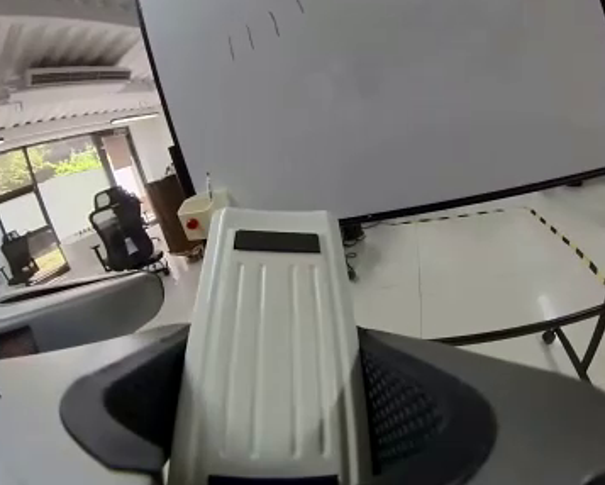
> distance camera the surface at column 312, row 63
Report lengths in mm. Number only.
469
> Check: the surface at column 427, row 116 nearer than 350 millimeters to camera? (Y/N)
N.
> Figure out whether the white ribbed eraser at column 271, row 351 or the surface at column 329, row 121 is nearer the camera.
white ribbed eraser at column 271, row 351
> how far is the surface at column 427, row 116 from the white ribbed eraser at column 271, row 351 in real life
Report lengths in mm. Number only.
542
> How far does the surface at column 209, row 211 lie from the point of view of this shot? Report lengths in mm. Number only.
610
